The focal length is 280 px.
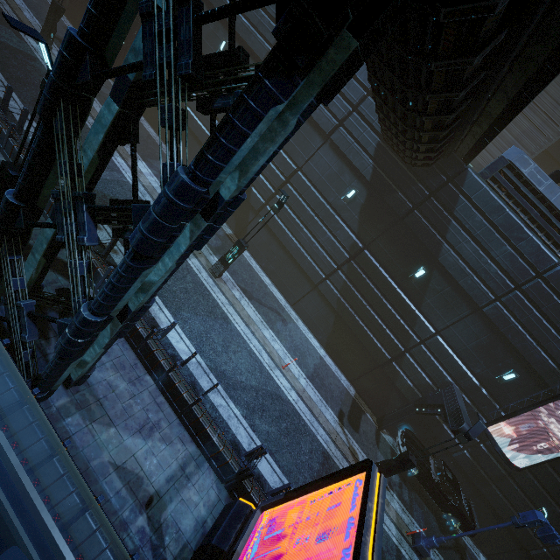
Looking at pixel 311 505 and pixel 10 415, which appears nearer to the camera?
pixel 10 415

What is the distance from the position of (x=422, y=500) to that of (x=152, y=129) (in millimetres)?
28825

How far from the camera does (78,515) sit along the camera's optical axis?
17.2ft

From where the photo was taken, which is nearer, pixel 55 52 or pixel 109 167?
pixel 109 167

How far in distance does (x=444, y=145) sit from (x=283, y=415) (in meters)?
12.3

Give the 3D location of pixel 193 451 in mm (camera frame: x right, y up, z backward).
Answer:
(-2527, -5016, -8211)

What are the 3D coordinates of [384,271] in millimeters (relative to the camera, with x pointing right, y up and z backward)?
(5812, 462, -15562)

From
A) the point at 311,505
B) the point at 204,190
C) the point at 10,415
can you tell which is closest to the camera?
the point at 204,190

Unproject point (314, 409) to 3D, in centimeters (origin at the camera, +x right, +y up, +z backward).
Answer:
(165, -617, -1338)

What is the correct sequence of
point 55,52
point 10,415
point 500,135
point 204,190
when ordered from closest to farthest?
point 204,190, point 10,415, point 55,52, point 500,135

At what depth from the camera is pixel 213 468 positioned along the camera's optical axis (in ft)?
27.0

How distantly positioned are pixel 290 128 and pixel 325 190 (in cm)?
1312

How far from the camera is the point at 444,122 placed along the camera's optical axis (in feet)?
26.2

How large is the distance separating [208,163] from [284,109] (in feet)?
4.12

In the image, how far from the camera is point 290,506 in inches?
270

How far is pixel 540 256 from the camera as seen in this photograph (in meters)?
12.7

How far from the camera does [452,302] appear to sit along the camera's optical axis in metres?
14.6

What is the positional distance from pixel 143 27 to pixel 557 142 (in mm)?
31033

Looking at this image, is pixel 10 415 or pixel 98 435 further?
pixel 98 435

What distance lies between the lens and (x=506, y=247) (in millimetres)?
13109

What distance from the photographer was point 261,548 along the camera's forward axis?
786 cm

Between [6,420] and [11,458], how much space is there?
3446mm

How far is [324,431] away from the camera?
509 inches
